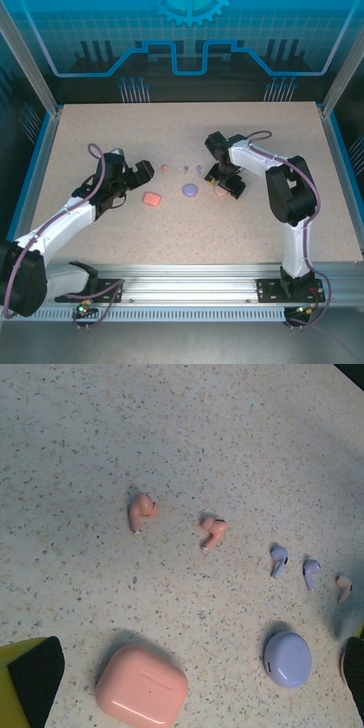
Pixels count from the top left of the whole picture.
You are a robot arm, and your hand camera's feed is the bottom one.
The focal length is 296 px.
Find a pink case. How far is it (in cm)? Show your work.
Pixel: (142, 687)
Endpoints: (104, 669), (179, 711)
Apparent size = √((179 − 104)² + (711 − 669)²) = 86 px
Real size ≈ 5.9 cm
Distance = focal length × real size / apparent size = 296 × 5.9 / 86 = 20.3 cm
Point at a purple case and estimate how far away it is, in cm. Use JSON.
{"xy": [287, 657], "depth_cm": 25.8}
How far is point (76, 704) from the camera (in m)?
0.185
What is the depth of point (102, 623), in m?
0.204
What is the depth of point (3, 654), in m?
0.078
